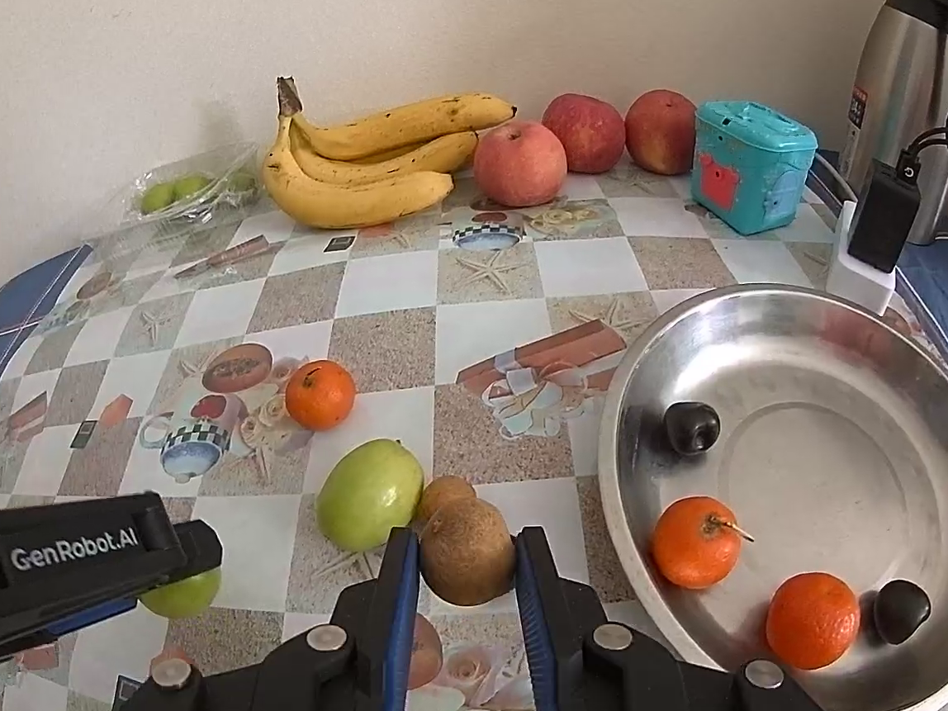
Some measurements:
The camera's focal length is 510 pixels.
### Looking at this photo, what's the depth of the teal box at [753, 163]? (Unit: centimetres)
27.3 centimetres

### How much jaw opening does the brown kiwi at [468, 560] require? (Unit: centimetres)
2.3 centimetres

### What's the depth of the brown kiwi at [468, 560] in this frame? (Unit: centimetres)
10.8 centimetres

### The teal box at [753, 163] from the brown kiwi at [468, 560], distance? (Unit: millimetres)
327 millimetres

